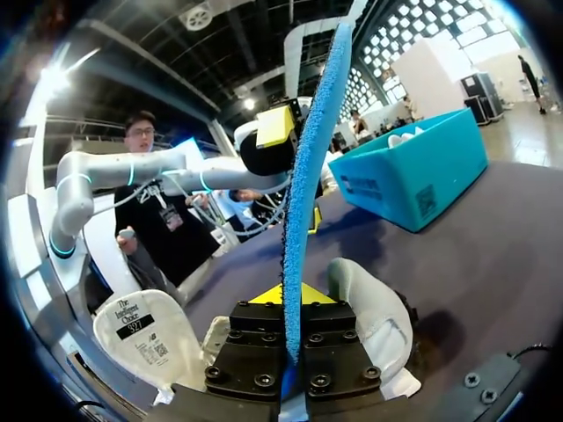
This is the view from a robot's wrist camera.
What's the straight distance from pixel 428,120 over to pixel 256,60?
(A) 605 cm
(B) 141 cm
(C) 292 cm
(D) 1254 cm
(A)
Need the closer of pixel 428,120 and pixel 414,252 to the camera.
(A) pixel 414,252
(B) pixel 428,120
(A)
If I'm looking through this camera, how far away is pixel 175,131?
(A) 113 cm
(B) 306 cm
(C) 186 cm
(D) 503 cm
(D)
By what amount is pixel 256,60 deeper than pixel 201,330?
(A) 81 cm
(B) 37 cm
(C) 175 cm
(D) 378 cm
(D)
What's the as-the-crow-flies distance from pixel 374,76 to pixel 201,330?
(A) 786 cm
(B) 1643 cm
(A)
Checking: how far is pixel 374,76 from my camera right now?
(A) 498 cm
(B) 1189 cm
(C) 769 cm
(A)
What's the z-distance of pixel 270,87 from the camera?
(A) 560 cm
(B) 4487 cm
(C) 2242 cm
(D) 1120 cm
(A)
